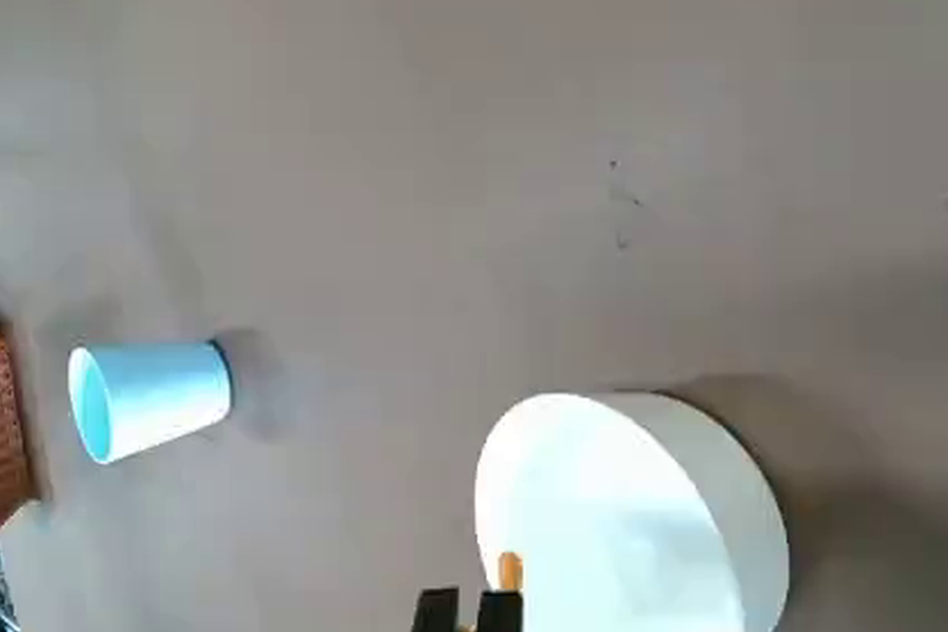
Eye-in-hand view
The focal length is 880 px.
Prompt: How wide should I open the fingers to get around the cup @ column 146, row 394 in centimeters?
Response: roughly 6.5 cm

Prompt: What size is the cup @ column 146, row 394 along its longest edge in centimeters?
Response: Looks like 10.1 cm.

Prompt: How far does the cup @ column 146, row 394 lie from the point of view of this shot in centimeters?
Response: Approximately 54.6 cm.

